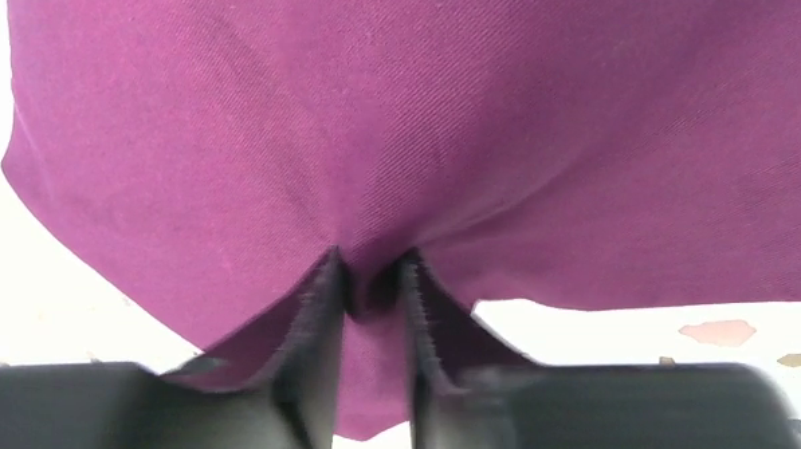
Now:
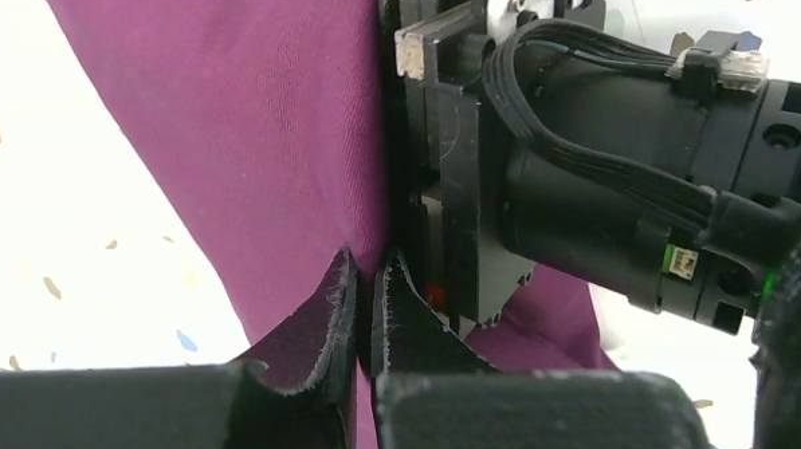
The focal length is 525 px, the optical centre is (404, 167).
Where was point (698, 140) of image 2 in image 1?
moved
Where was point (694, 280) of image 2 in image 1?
moved
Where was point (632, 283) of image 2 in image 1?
moved
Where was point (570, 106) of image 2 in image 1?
moved
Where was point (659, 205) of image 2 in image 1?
moved
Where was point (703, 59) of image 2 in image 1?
moved
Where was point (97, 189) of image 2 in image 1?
out of view
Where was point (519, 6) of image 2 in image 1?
out of view
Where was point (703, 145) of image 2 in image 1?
moved
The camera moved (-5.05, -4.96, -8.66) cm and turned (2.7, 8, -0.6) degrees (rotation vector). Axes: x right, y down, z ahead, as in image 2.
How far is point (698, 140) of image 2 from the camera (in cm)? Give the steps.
Same point in image 1: it moved, so can't triangulate
Depth ≈ 10.1 cm
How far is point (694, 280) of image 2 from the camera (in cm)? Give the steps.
Same point in image 1: it moved, so can't triangulate
Depth ≈ 10.2 cm
